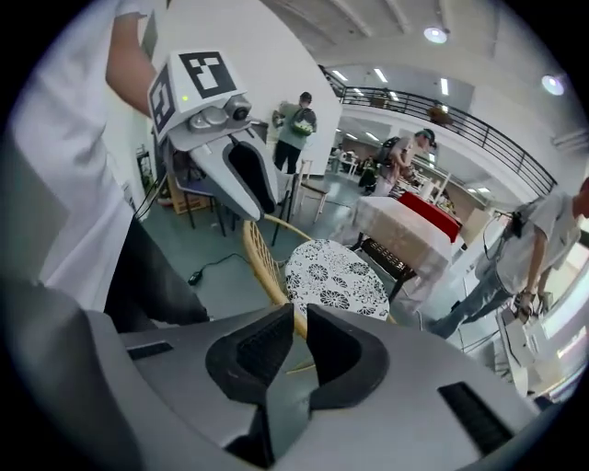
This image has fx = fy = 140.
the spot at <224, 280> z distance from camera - 35 inches.
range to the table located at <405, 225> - 24 inches.
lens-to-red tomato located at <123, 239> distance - Red tomato not found.
